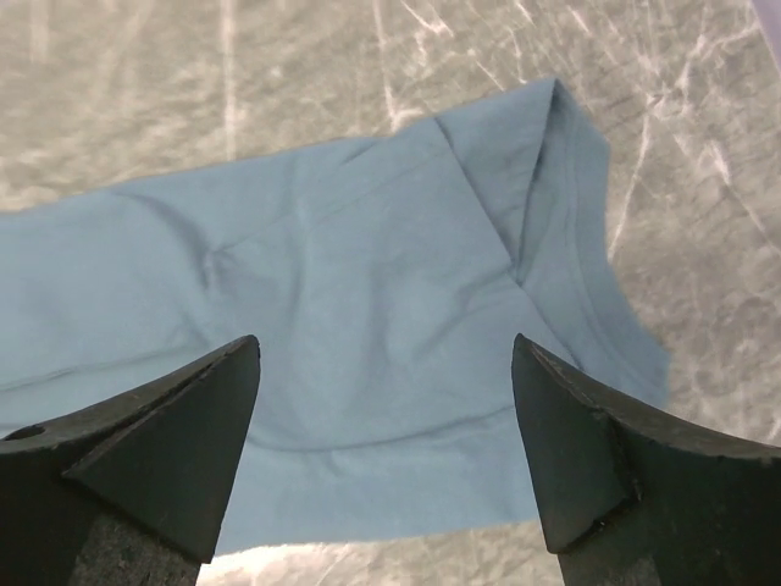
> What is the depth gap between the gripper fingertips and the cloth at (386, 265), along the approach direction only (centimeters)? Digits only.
14.3
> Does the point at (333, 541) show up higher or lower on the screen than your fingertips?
lower
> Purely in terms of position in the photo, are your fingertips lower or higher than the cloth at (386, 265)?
lower
